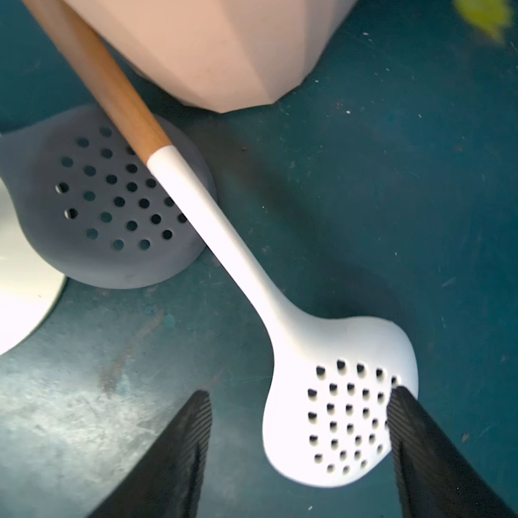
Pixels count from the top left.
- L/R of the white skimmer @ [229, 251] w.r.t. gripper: left
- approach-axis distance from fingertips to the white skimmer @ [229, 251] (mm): 59
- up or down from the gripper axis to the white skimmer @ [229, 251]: up
